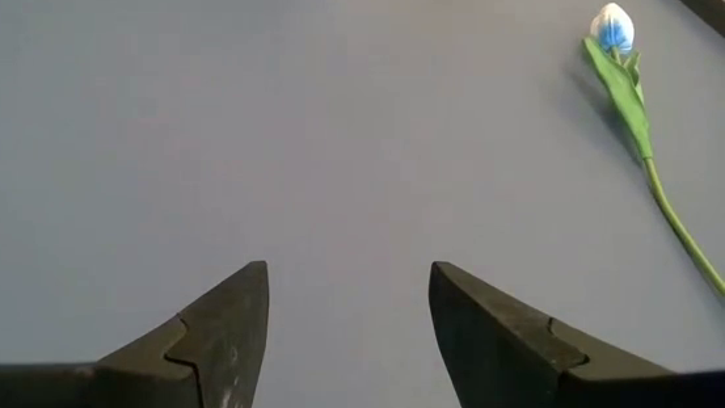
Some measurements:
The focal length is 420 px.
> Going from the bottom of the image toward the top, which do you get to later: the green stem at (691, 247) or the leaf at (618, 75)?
The leaf.
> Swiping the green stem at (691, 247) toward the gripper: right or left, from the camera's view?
Left.
